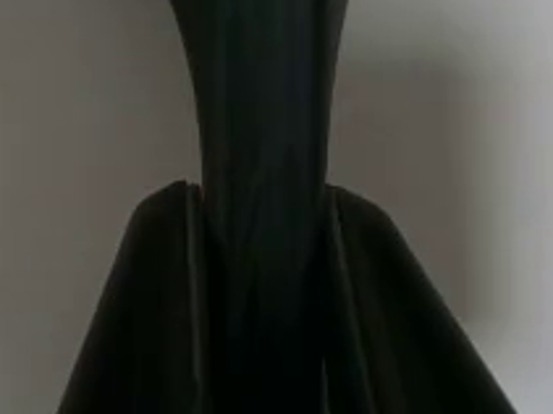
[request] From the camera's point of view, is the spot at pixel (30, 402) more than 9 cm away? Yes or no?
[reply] yes
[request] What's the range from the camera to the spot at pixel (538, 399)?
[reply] roughly 16.3 cm
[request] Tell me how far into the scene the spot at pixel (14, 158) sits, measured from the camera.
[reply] roughly 15.2 cm
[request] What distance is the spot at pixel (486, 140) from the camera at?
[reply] roughly 15.9 cm
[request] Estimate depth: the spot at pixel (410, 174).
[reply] roughly 15.8 cm
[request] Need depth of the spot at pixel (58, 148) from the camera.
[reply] roughly 15.3 cm
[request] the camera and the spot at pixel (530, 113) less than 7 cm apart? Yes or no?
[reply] no
